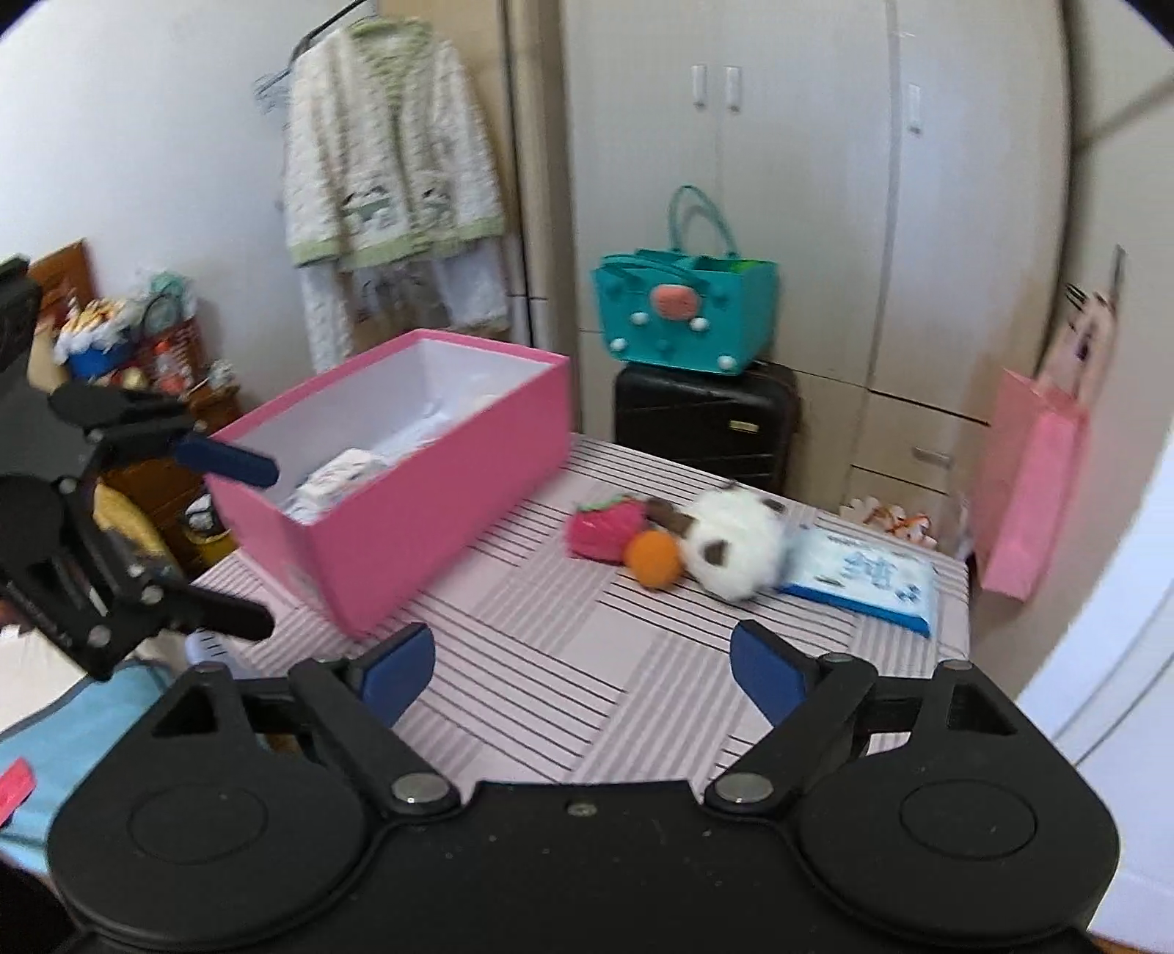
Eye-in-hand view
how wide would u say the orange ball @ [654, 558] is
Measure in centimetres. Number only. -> 4.0
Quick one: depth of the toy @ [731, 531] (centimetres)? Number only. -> 36.3
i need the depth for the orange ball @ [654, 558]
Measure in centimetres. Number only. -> 39.2
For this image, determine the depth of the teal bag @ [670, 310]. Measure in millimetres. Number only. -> 944
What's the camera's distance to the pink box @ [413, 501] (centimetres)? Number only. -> 37.6
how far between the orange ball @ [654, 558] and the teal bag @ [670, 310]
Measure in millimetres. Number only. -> 688
